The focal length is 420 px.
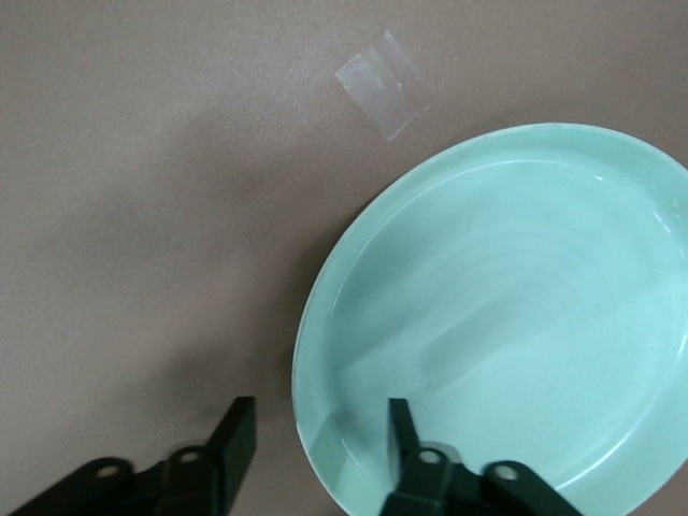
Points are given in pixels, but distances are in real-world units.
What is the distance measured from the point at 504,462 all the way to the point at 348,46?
0.135 meters

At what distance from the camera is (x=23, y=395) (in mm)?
154

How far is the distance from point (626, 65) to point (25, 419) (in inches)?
10.25

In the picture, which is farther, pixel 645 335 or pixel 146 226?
pixel 645 335

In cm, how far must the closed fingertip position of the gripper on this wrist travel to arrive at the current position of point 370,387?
2.3

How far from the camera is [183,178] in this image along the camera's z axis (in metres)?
0.142

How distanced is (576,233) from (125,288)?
0.175 m

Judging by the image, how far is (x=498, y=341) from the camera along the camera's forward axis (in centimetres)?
17.5

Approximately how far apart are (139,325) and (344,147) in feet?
0.325

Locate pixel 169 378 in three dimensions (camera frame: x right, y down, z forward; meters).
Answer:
(-0.069, 0.045, 0.160)

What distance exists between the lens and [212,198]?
0.145 meters

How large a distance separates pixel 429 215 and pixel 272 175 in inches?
2.35

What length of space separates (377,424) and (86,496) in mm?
106

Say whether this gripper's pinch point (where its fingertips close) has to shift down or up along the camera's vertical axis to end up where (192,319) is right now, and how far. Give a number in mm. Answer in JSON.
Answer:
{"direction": "up", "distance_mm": 41}

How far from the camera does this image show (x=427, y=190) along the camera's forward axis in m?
0.154

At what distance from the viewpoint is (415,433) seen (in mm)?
131

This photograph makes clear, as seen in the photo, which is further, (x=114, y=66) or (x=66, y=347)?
(x=66, y=347)

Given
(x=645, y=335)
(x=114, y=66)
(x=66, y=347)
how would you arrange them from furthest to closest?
(x=645, y=335) → (x=66, y=347) → (x=114, y=66)

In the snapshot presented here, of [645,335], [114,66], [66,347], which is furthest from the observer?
[645,335]

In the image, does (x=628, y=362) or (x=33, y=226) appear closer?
(x=33, y=226)

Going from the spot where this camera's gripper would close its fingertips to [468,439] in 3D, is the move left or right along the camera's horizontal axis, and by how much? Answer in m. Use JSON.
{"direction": "right", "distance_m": 0.064}

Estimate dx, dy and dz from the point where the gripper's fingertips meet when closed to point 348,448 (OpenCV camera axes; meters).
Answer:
(0.011, 0.014, 0.006)

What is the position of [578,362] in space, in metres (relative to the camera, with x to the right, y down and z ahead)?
(0.103, 0.045, 0.184)

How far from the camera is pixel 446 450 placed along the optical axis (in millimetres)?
183

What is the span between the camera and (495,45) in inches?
5.67

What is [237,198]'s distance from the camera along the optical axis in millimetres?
146

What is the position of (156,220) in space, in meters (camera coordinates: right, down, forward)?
(-0.067, -0.015, 0.145)
